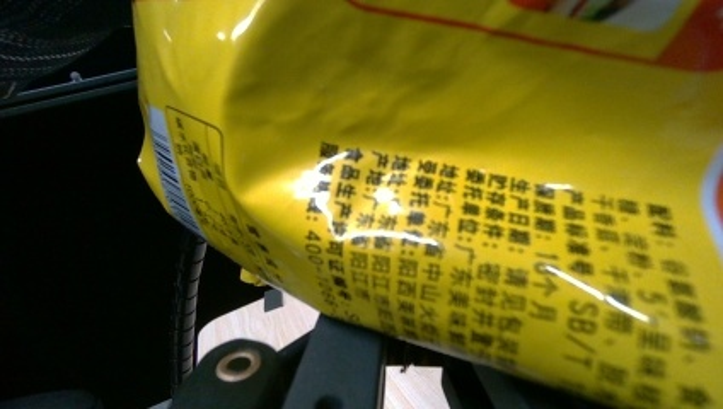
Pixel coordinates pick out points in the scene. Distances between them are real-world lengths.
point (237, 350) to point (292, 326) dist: 289 mm
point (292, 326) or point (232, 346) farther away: point (292, 326)
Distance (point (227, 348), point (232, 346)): 1 mm
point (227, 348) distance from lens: 66 mm
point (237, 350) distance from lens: 66 mm
